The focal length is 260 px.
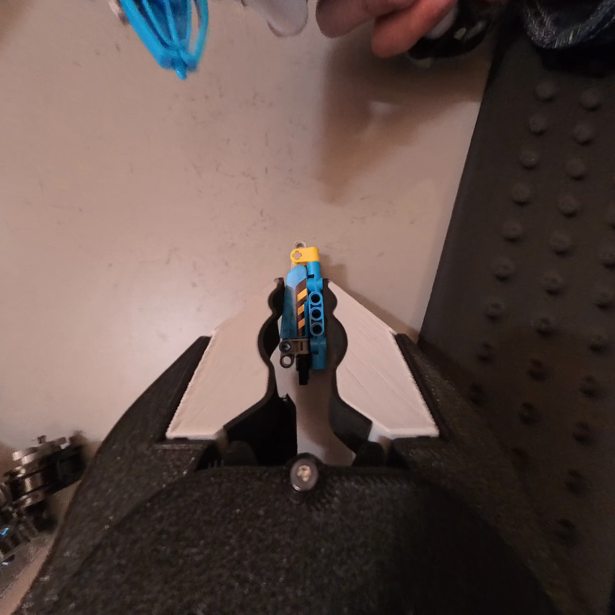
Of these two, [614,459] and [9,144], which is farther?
[9,144]

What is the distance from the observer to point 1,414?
6.74 inches

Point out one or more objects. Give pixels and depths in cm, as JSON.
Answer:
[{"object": "blue beam assembly", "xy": [304, 316], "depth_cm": 13.2}, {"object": "beige tabletop", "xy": [139, 186], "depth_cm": 19.0}]

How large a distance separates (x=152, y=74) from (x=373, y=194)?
0.202 m

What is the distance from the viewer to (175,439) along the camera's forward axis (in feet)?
0.202

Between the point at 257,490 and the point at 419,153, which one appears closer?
the point at 257,490

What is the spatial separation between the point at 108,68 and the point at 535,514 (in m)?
0.401

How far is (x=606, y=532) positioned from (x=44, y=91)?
0.454 m

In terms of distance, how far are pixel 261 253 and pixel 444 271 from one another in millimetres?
112

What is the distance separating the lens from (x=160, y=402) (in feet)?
0.229

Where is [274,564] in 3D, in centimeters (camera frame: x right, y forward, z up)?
(-0.5, 4.1, -4.0)

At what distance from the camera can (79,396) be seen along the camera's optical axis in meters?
0.168

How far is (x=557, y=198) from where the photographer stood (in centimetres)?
13.7

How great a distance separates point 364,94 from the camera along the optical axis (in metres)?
0.182

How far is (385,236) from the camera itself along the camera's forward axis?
0.539 ft

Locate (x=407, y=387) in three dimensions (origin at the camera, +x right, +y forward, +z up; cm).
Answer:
(2.9, 7.4, -2.3)

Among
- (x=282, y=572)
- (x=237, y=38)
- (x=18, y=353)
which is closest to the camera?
(x=282, y=572)

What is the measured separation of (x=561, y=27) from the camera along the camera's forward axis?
0.142 metres
